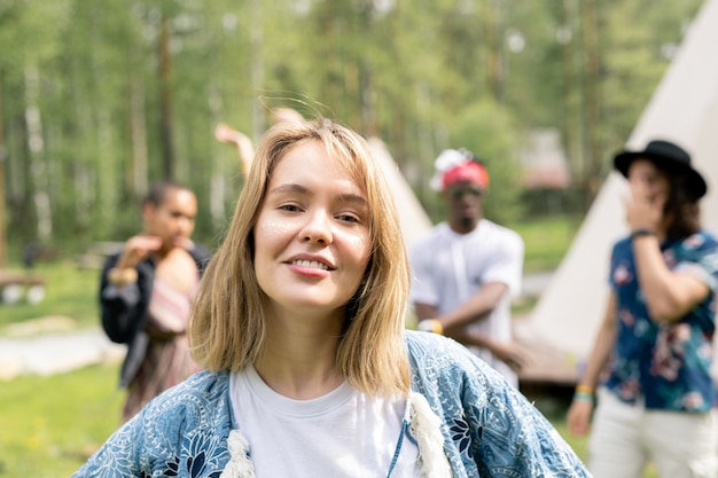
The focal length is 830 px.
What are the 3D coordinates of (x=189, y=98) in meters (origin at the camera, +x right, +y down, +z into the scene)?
(-4.67, -3.89, 22.80)

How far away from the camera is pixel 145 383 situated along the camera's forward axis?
4.14 m

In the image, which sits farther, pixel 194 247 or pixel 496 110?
pixel 496 110

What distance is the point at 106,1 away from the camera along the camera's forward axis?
22828 millimetres

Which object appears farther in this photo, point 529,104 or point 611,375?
point 529,104

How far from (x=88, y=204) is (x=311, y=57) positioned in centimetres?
846

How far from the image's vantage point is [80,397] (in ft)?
27.3

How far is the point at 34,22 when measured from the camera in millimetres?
19969

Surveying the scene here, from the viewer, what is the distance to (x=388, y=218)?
61.6 inches

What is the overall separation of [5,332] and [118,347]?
3.56 m

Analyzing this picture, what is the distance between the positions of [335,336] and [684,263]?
1.98m

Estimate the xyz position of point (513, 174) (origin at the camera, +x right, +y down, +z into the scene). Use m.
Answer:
(4.84, -2.01, 25.89)

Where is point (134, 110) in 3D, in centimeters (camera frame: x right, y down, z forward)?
(-679, -389, 2502)

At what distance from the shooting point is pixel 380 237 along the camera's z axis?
1.56 metres

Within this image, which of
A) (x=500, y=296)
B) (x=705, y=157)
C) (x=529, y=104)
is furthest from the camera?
(x=529, y=104)

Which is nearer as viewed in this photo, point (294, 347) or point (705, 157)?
point (294, 347)

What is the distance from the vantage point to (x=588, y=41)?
2202 cm

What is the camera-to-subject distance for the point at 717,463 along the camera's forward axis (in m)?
3.10

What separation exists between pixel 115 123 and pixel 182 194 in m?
23.5

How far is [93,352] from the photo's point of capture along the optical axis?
10695 mm

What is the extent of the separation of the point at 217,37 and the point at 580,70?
43.7 ft

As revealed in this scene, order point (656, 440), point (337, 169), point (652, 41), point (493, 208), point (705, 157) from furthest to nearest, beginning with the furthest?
point (652, 41), point (493, 208), point (705, 157), point (656, 440), point (337, 169)

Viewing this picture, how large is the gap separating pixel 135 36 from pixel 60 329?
12.2 metres
